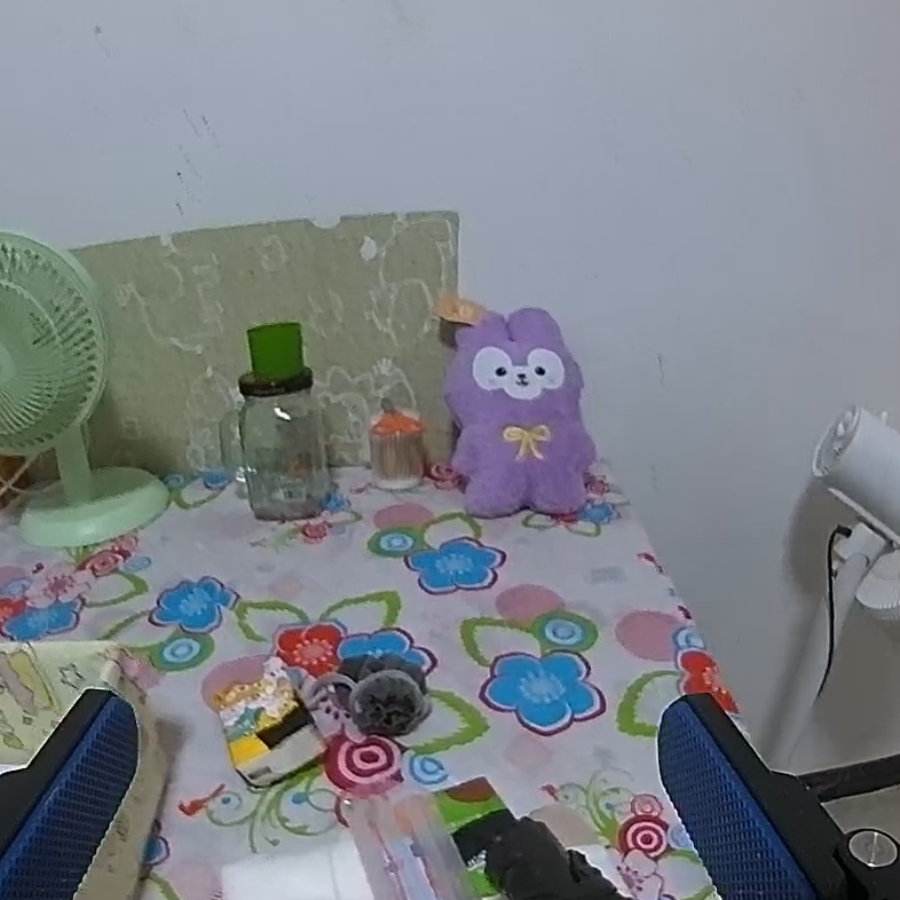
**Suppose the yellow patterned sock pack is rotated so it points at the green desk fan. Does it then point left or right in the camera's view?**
Left

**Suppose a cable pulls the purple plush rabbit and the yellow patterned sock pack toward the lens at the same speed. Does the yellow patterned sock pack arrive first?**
Yes

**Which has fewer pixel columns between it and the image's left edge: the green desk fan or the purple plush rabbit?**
The green desk fan

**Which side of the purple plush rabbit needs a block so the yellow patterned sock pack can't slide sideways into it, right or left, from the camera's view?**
Left

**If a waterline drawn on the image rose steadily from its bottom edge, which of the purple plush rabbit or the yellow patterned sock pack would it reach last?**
The purple plush rabbit

